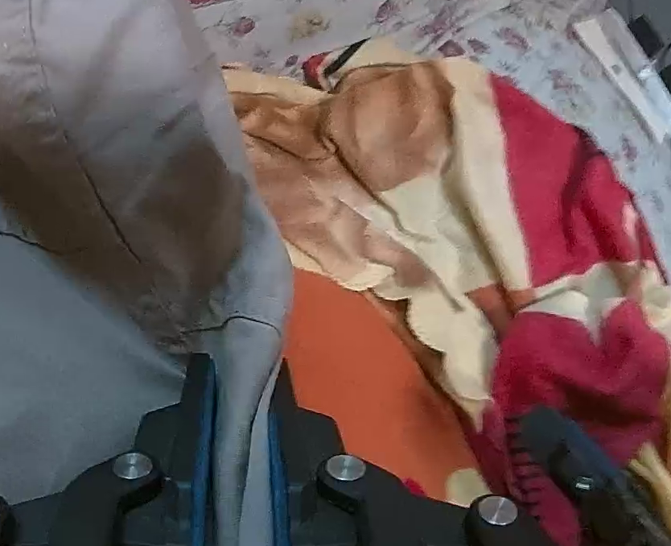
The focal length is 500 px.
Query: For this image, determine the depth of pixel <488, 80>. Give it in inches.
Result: about 13.1 in
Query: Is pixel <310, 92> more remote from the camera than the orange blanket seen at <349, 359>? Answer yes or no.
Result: yes
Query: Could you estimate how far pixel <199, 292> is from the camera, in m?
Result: about 0.117 m
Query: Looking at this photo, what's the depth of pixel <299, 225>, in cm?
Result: about 25.9 cm
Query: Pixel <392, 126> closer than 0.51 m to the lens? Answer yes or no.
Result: yes
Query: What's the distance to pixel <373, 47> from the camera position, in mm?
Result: about 331 mm
